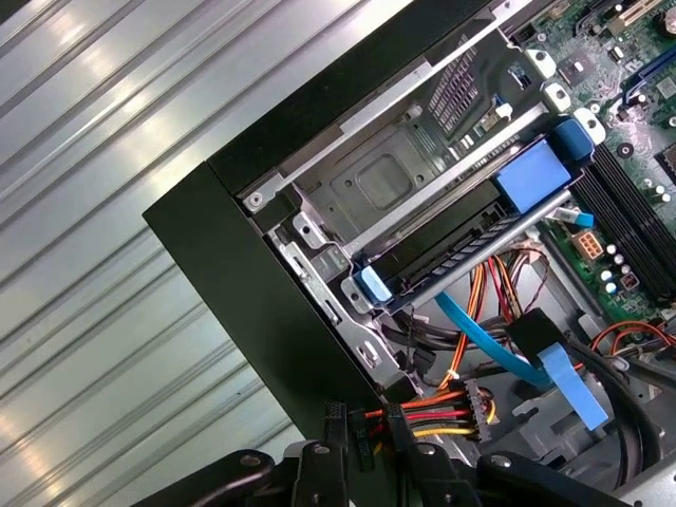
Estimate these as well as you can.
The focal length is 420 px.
pixel (621, 211) z-depth:
30.7 centimetres.
pixel (176, 248)–pixel (364, 147) distance:
20.2 centimetres.
estimated depth of pixel (473, 16):
16.3 centimetres.
